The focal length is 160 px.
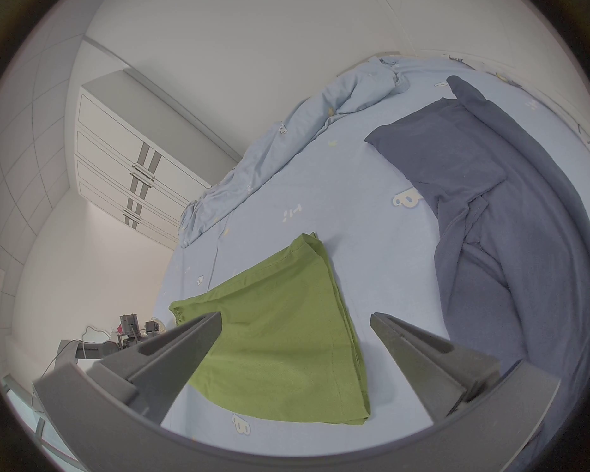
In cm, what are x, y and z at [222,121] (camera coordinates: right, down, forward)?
(-65.5, -103.6, 120.9)

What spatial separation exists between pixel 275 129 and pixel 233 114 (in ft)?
3.194

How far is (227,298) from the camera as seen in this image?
29.3cm

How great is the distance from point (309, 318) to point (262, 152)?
0.570m

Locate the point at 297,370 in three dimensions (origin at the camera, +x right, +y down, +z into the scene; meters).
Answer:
(0.003, 0.143, 0.144)

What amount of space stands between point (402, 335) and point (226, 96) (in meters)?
1.670

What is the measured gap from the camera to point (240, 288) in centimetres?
27.2

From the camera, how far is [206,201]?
796mm

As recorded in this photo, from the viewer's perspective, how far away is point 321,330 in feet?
0.582

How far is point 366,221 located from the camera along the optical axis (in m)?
0.225

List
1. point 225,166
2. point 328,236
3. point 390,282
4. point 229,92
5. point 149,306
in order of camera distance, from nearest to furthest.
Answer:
point 390,282 < point 328,236 < point 229,92 < point 225,166 < point 149,306

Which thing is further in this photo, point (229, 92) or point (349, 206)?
point (229, 92)

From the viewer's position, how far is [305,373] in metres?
0.136

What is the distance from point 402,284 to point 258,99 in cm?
155.6

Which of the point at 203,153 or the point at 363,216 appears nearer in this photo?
the point at 363,216

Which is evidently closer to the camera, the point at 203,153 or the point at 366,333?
the point at 366,333

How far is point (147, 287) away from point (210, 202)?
9.765 ft

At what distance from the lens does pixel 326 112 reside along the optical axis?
0.450 m

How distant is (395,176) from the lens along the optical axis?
0.226 m

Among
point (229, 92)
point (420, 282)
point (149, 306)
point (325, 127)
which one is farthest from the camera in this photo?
point (149, 306)

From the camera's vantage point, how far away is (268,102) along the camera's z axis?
1.109 metres

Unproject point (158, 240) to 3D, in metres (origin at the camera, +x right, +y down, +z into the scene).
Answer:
(-1.934, 0.061, 1.876)

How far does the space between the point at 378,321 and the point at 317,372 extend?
0.106 metres
